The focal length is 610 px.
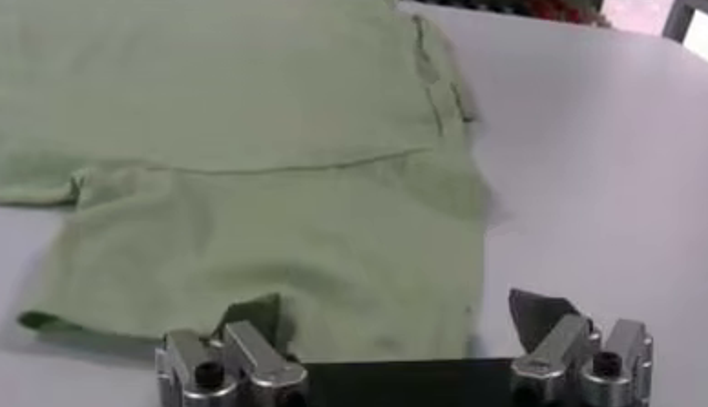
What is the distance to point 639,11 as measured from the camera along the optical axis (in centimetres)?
185.9

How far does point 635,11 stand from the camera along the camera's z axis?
1854mm

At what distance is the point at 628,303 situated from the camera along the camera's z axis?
244 mm

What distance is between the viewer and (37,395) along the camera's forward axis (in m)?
0.178
